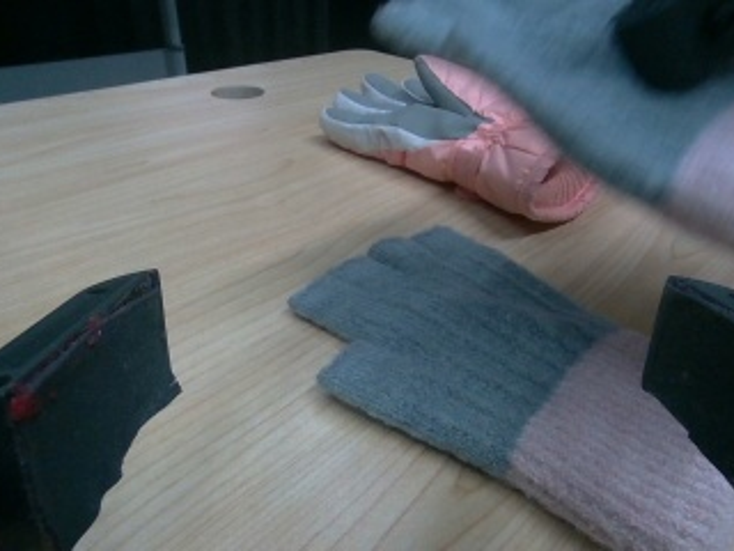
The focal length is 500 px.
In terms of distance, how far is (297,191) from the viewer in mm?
300

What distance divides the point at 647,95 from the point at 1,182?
335mm

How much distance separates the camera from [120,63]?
154.0cm

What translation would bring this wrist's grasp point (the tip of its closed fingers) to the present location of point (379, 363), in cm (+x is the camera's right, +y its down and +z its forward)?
(-0.4, 2.3, 5.7)

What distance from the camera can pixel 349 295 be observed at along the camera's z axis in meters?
0.20

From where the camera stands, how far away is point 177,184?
0.985ft

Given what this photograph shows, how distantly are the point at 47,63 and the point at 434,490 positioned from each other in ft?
5.82

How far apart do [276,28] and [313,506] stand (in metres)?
1.58

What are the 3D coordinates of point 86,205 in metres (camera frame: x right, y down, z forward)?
(-0.156, -0.039, 0.273)

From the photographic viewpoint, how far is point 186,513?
0.13m

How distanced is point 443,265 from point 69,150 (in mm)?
276

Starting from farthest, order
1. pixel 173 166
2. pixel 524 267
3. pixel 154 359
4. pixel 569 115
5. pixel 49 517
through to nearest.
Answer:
1. pixel 173 166
2. pixel 524 267
3. pixel 569 115
4. pixel 154 359
5. pixel 49 517

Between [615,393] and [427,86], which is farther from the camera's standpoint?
[427,86]

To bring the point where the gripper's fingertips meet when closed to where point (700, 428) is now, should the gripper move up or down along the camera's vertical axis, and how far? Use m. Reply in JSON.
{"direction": "down", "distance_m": 0.017}

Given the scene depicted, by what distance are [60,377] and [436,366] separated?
127 millimetres

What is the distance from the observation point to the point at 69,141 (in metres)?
0.35

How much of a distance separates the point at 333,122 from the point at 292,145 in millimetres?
36

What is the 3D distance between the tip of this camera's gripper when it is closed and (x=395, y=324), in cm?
7.6

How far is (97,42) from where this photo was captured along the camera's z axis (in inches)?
63.45

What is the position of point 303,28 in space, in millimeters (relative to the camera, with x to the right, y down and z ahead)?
(-185, -721, 1448)

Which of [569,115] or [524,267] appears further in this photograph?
[524,267]

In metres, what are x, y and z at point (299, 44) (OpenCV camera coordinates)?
(-0.203, -0.688, 1.481)

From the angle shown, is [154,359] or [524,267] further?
[524,267]

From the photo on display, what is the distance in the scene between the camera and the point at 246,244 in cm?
24.8

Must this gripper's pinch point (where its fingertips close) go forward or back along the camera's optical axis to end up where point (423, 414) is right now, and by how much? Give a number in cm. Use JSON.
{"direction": "forward", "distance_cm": 4.1}

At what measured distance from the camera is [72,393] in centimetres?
6.4

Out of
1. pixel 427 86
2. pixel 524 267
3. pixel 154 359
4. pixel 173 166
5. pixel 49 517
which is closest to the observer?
pixel 49 517
